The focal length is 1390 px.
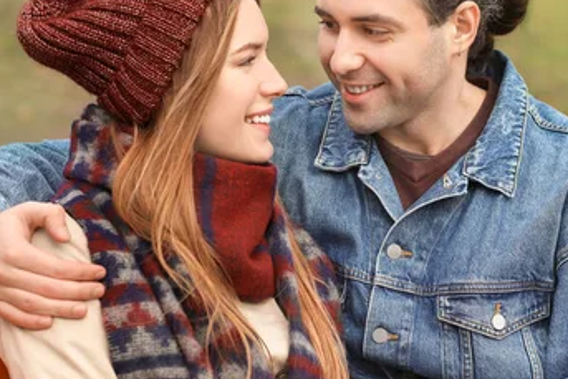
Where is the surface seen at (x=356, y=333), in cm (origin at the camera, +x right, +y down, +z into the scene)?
(16, 32, 307)

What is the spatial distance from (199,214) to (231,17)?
0.38m

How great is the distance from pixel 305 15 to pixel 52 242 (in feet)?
42.6

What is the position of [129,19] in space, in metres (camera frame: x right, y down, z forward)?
(-0.29, -0.32, 2.62)

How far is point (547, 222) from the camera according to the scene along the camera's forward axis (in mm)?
2944

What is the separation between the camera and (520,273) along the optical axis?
2.97 m

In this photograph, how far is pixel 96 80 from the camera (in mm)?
2675

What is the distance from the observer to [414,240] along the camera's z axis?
10.0 feet

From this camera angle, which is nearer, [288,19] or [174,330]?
[174,330]

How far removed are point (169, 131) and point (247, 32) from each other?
0.25 meters

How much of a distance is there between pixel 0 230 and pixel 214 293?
43 centimetres

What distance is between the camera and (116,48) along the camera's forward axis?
2634 mm

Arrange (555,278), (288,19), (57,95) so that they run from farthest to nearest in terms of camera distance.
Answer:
1. (288,19)
2. (57,95)
3. (555,278)

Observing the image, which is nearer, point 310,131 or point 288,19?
point 310,131

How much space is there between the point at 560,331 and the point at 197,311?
31.7 inches

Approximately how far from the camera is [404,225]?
3057 mm

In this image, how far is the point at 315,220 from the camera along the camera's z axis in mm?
3133

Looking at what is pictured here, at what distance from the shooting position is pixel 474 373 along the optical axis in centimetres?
298

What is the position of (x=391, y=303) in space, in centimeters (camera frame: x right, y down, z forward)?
(23, 25, 302)

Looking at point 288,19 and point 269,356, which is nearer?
point 269,356

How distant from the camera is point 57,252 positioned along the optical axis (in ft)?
8.24

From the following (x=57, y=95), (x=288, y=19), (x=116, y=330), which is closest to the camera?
(x=116, y=330)

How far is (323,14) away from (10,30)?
1118cm
